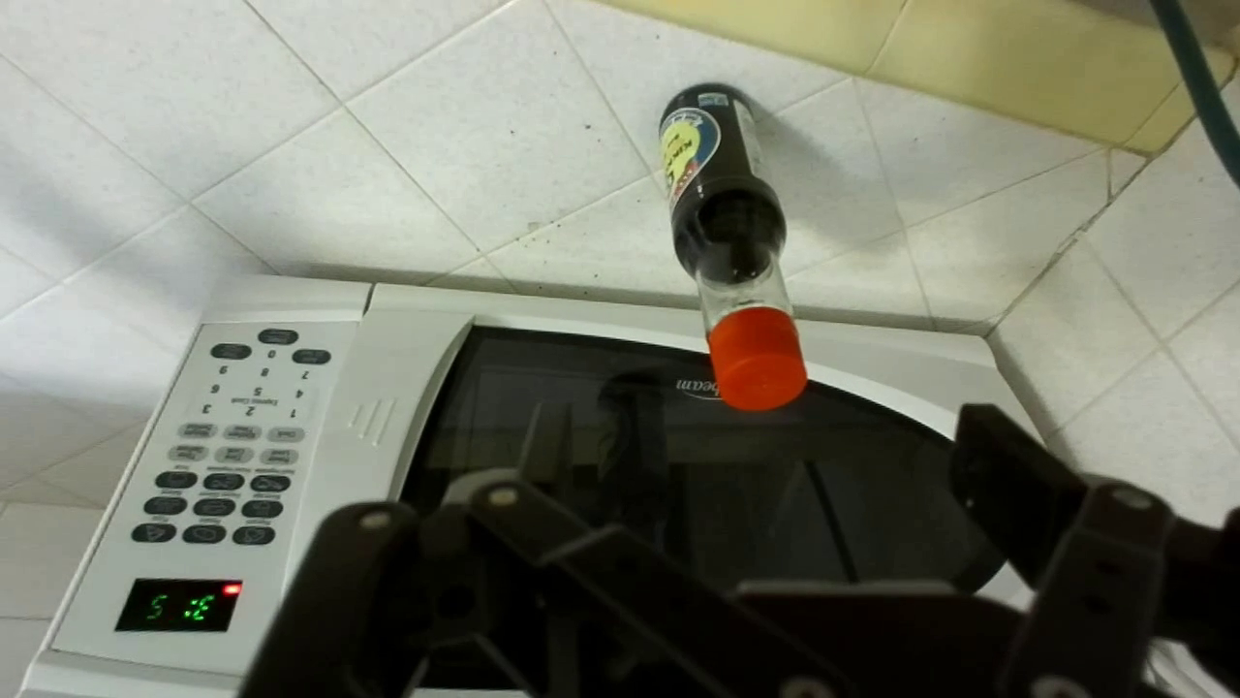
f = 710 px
Input: What width must the gripper clear to close on the display?
Output: 0.019 m
Input: The dark bottle — how wide is it in reality?
Output: 0.043 m
